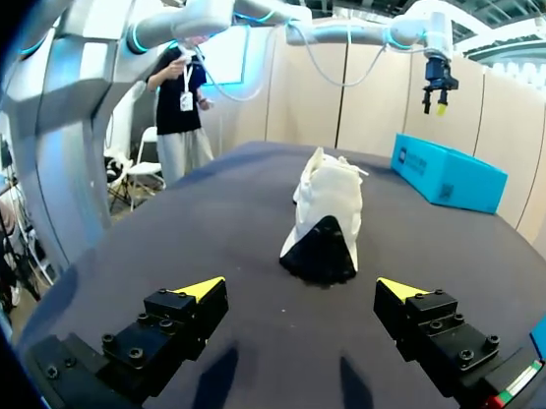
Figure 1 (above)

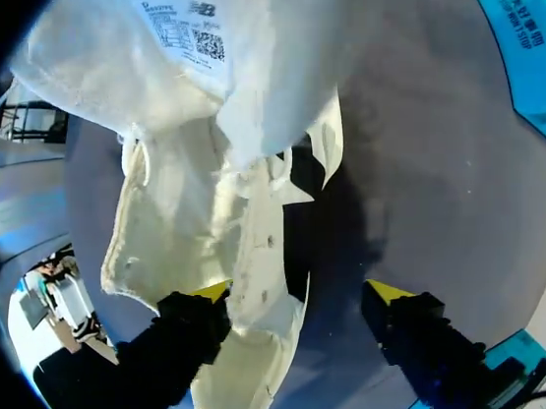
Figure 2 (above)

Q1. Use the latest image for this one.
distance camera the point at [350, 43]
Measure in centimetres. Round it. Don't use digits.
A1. thirteen centimetres

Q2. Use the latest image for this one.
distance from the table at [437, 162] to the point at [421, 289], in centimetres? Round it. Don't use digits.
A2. twelve centimetres

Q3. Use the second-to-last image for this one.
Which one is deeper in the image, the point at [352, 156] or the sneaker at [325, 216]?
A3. the point at [352, 156]

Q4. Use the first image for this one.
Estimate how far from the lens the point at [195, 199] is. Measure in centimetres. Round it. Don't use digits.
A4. thirty-nine centimetres

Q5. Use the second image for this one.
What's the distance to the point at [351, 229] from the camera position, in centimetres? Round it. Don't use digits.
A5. fifteen centimetres

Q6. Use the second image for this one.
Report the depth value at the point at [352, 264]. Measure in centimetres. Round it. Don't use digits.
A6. sixteen centimetres

